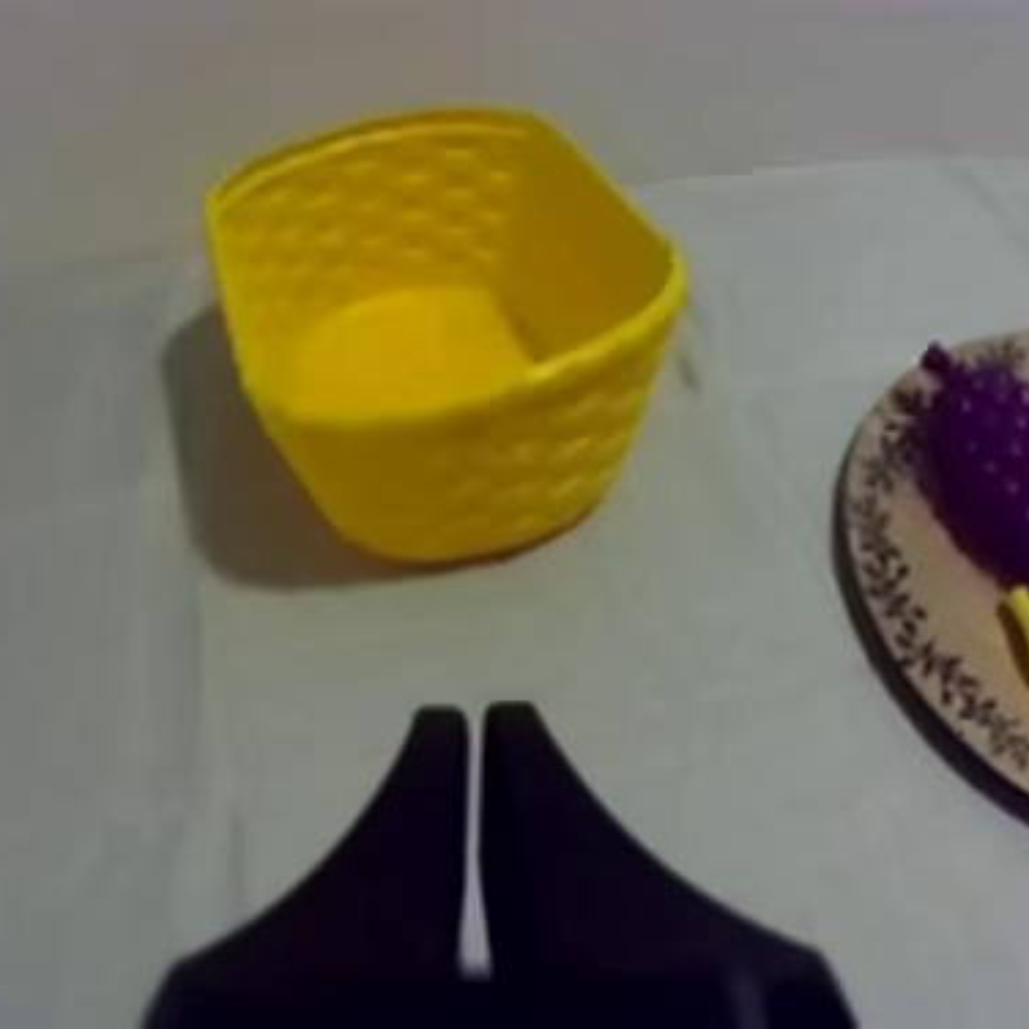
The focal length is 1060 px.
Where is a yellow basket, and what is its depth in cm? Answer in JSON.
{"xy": [450, 277], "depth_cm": 61.0}
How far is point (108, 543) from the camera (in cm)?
51.1
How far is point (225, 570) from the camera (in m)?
0.493
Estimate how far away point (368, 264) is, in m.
0.597
